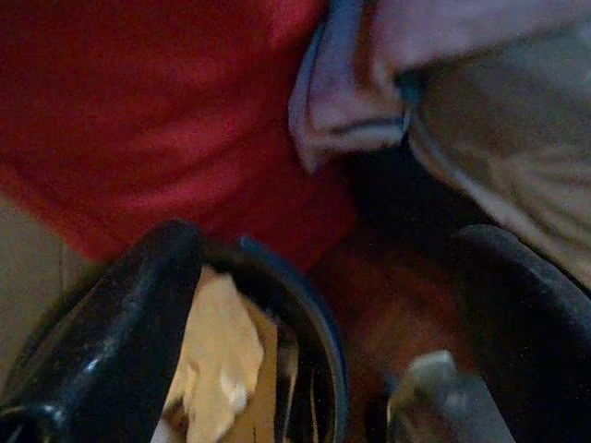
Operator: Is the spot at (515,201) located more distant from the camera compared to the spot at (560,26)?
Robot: yes
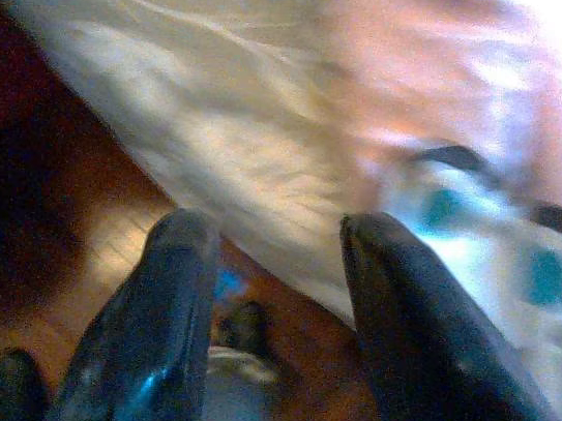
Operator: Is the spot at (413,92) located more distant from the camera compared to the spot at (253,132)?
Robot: no
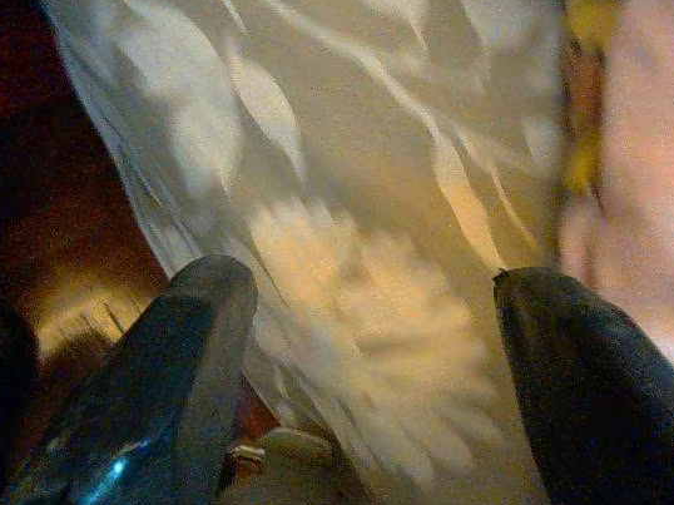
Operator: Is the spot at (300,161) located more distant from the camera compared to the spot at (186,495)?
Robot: yes
